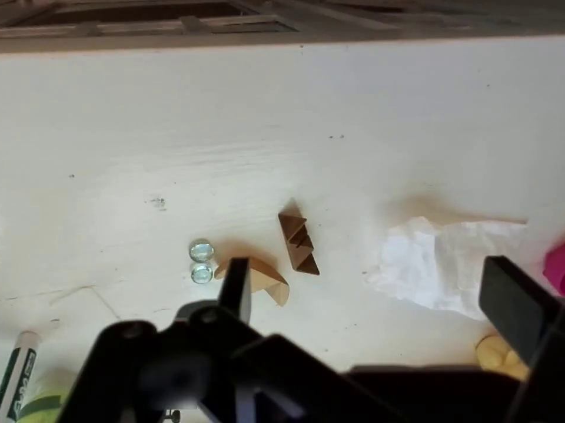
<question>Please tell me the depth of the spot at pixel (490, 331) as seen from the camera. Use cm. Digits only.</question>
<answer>52.5</answer>
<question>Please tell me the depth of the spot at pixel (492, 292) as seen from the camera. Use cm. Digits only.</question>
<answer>15.0</answer>
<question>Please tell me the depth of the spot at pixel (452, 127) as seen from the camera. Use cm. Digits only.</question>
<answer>37.0</answer>
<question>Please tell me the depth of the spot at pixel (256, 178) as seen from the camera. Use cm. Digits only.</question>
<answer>34.7</answer>
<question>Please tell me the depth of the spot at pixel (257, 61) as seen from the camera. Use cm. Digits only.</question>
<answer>30.0</answer>
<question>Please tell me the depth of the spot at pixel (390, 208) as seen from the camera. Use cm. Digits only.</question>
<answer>39.7</answer>
